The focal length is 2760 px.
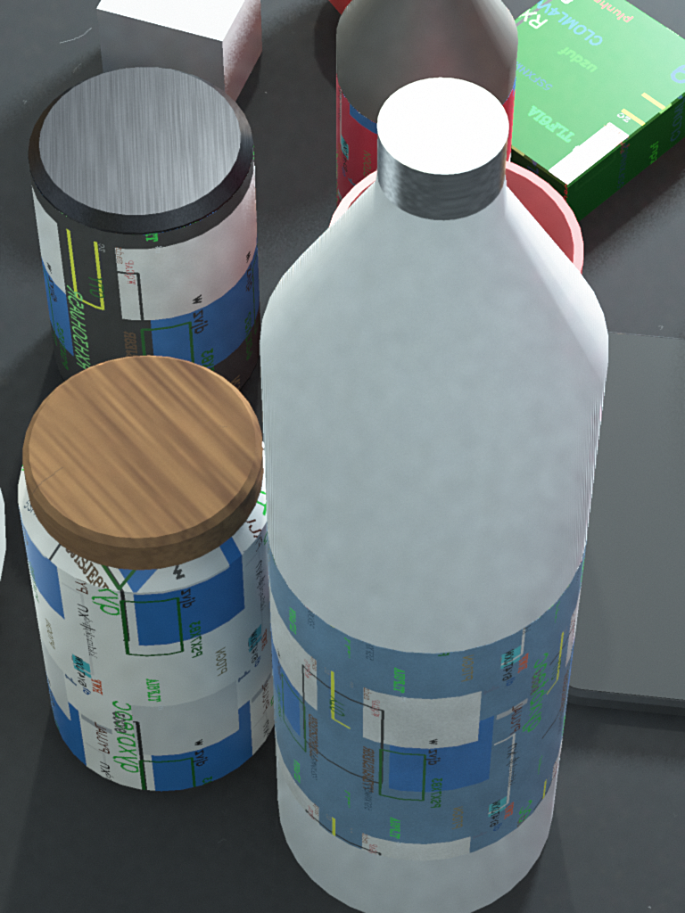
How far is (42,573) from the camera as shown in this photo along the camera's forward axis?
0.806m

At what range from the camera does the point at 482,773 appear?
0.789 meters

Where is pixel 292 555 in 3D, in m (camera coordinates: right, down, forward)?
(-0.013, 0.026, 0.730)

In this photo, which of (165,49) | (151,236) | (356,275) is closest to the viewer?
(356,275)

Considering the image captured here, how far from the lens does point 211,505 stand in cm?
78.0

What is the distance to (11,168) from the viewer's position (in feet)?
3.428

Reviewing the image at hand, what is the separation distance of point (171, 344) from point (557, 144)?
0.177 metres

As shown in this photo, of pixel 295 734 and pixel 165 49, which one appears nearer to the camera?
pixel 295 734

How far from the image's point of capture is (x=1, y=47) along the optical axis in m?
1.083

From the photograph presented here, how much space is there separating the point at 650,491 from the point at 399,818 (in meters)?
0.190

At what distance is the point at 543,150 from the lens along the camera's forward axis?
3.324ft

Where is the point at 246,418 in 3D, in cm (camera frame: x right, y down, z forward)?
(-2.8, -1.1, 79.8)

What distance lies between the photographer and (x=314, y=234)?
1025 mm

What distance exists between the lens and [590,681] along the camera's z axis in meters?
0.899

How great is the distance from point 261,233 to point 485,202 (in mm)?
394

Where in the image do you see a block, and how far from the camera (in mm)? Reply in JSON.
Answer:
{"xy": [184, 37], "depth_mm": 1032}

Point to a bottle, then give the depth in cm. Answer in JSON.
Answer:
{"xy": [427, 517], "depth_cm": 68.2}

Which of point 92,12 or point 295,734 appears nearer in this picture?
point 295,734

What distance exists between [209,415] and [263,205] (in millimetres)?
249
